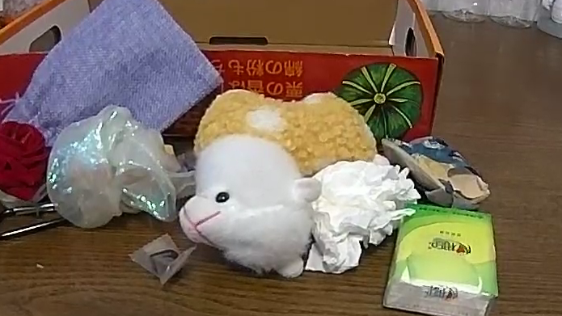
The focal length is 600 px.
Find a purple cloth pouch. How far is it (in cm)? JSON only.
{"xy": [127, 53], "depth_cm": 37.1}
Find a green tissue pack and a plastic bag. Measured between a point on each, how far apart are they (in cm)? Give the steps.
Green tissue pack: pixel (445, 258), depth ≈ 27.7 cm
Plastic bag: pixel (109, 166), depth ≈ 30.9 cm
Gap in the image plane ≈ 17.3 cm
Depth gap = 30.9 - 27.7 = 3.2 cm
Total distance = √(gap in the image plane² + depth gap²) = √(17.3² + 3.2²) = 17.6 cm
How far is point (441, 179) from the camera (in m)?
0.327
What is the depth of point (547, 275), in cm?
29.5
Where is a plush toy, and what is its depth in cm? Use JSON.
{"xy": [261, 148], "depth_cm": 31.0}
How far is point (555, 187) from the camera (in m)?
0.369
